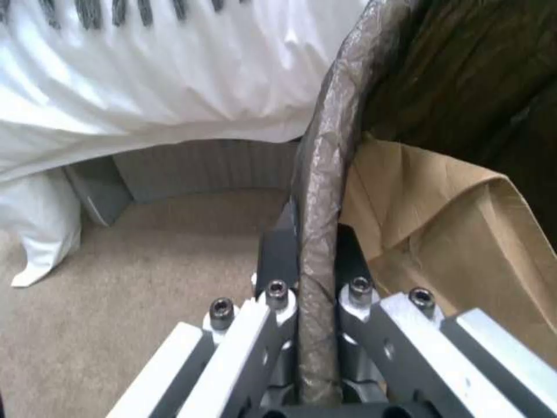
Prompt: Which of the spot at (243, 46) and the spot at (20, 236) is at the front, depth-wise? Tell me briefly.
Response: The spot at (243, 46), by the look of it.

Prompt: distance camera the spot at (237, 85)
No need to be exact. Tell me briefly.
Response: Estimated at 18 in.

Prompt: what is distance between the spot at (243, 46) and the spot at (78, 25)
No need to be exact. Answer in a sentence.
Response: I'd say 10 in.

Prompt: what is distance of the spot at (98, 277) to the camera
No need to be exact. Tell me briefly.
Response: Around 26 in.

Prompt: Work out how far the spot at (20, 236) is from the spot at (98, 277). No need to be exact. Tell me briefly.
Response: 8 in or so.

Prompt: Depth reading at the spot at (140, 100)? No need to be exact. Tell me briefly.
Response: 19 in or so.

